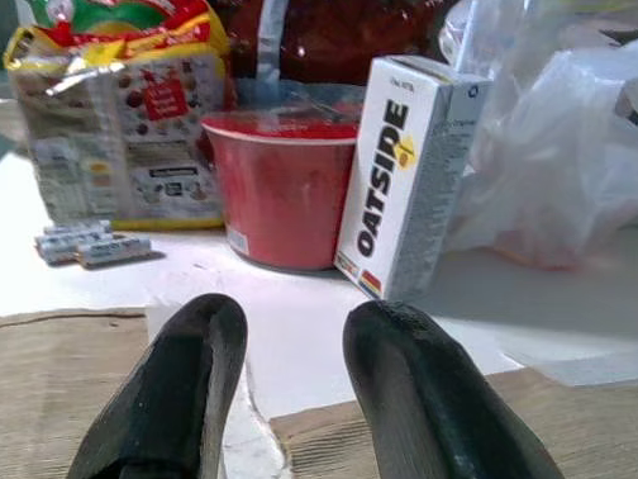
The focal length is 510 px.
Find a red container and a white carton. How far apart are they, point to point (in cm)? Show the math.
Red container: at (282, 160), depth ≈ 27.3 cm
White carton: at (420, 107), depth ≈ 21.9 cm
Offset in the image plane ≈ 5.8 cm
Depth offset = 27.3 - 21.9 = 5.4 cm
Distance = √(offset in the image plane² + depth offset²) = √(5.8² + 5.4²) = 7.9 cm
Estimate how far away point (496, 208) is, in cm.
25.9
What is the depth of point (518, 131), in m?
0.241
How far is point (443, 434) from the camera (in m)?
0.063
